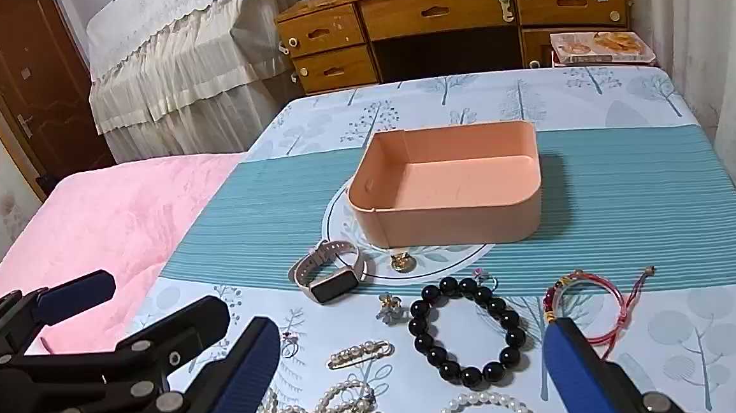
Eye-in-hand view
Comparing the peach box at (458, 183) with the pink-strapped watch, is it an error to call the peach box at (458, 183) the larger one?
no
Suppose a life-size photo of the pink-strapped watch is scaled to the real-world size of the peach box at (458, 183). Does it get reduced?
no
